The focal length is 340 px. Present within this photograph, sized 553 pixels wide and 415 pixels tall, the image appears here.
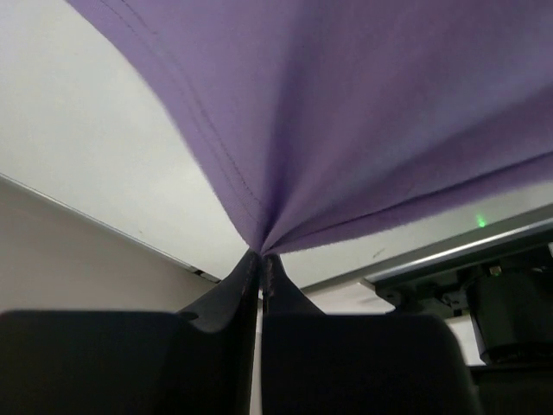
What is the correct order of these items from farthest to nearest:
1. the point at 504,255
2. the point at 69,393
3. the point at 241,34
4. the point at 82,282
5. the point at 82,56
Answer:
1. the point at 82,282
2. the point at 504,255
3. the point at 82,56
4. the point at 241,34
5. the point at 69,393

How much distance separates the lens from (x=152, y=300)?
1.152 ft

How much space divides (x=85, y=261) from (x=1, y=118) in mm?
155

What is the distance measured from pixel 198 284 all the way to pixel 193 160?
0.212m

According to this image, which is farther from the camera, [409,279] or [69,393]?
[409,279]

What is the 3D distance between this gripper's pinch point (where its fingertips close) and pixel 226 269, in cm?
19.1

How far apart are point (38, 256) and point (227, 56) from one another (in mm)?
263

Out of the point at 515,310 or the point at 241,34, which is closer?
the point at 241,34

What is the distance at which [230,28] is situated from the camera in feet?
0.453

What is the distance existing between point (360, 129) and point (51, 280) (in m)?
0.293

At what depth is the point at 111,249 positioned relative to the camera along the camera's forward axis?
13.14 inches

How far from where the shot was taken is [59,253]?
308 millimetres

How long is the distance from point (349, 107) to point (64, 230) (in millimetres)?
283

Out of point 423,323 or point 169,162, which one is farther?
point 169,162

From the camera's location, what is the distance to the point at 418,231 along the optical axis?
24.3cm

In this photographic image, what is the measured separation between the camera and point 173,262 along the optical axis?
36.7 cm

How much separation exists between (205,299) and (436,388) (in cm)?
6.7

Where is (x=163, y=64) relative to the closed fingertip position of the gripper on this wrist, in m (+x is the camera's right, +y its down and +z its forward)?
(-0.047, -0.085, 0.009)

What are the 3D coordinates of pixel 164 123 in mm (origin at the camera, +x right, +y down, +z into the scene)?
(-64, -50, 193)

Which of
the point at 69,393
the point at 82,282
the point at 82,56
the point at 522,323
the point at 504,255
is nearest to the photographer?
the point at 69,393

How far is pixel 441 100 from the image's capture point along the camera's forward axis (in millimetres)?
154

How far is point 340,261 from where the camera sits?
11.46 inches

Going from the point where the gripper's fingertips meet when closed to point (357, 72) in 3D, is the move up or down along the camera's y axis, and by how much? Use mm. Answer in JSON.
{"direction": "up", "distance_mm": 76}

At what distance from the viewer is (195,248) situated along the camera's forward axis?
30.6 cm

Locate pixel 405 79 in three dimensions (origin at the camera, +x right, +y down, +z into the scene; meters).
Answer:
(0.056, -0.057, 0.147)

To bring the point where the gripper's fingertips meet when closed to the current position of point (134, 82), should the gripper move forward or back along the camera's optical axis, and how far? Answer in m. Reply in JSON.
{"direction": "forward", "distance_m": 0.024}

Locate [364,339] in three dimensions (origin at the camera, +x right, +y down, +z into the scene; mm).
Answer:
(8, 12, 32)
